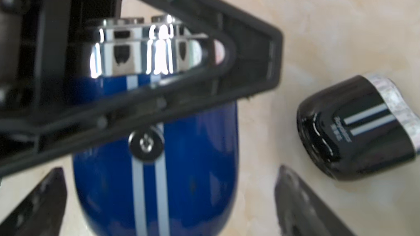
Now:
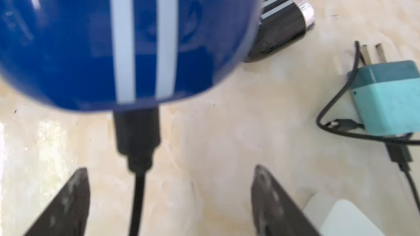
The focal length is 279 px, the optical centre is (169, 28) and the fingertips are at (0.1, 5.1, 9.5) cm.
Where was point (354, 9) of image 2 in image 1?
out of view
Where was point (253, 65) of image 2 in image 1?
[345, 184]
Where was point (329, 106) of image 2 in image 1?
out of view
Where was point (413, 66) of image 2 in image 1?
out of view
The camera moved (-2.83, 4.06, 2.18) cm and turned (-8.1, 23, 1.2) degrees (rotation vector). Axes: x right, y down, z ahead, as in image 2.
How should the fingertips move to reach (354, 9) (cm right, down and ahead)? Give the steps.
In image 1: out of view, so can't triangulate
Depth ≈ 24.9 cm
Right of the camera = (x - centre x) · depth / focal length = (354 - 169) · 24.9 / 279 = 16.5 cm
Down from the camera = (y - centre y) · depth / focal length = (9 - 28) · 24.9 / 279 = -1.7 cm
From the fingertips = (right, down, depth) - fingertips = (16.5, -1.7, 24.9) - (0.1, 5.1, 9.5) = (16.4, -6.8, 15.4) cm
Between the fingers? no
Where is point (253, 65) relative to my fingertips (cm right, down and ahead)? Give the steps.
In image 1: (345, 184)
Lens distortion: small, but non-square pixels can throw off triangulation
Depth ≈ 21.9 cm
Right of the camera ≈ 6.5 cm
Down from the camera ≈ 2.7 cm
From the fingertips = (right, down, depth) - fingertips = (6.5, 2.7, 21.9) - (0.1, 5.1, 9.5) = (6.4, -2.4, 12.4) cm
Between the fingers? no
